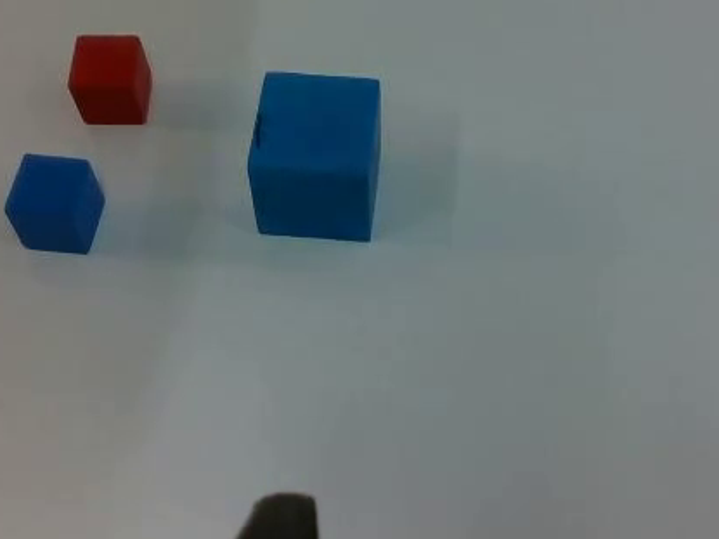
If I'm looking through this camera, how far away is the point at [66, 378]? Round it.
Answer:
0.41 m
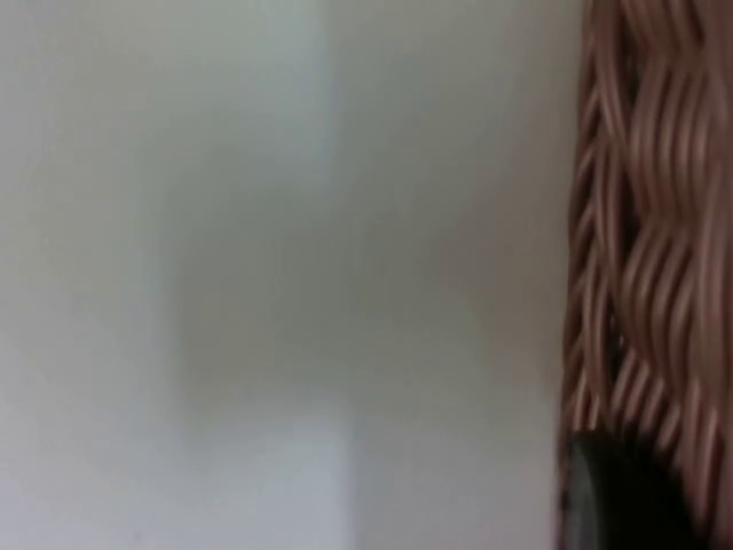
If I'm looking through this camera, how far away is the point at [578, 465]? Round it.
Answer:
0.10 m
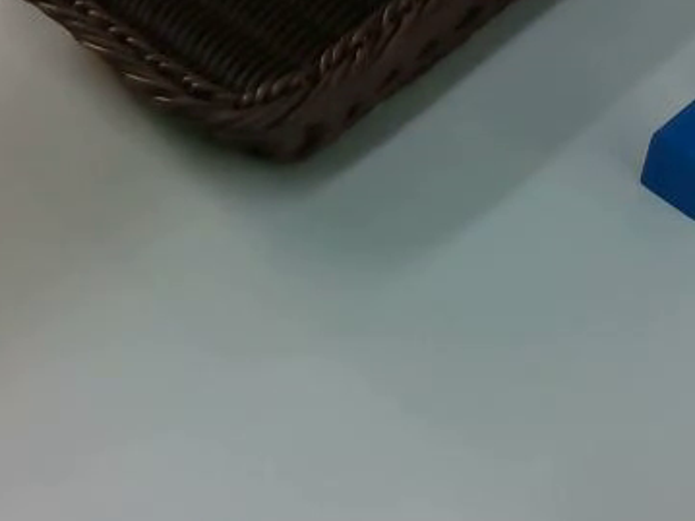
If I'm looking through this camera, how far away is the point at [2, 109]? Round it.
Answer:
0.51 m
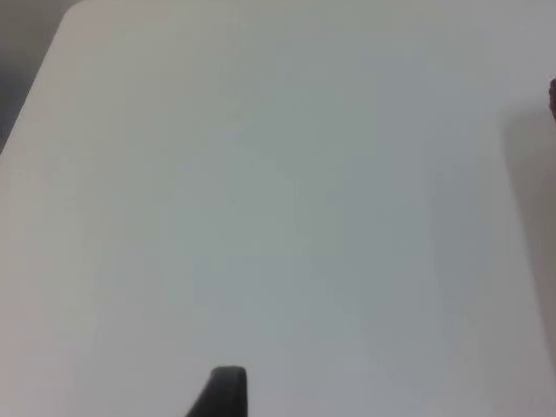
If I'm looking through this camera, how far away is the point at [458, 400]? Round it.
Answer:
0.34 m
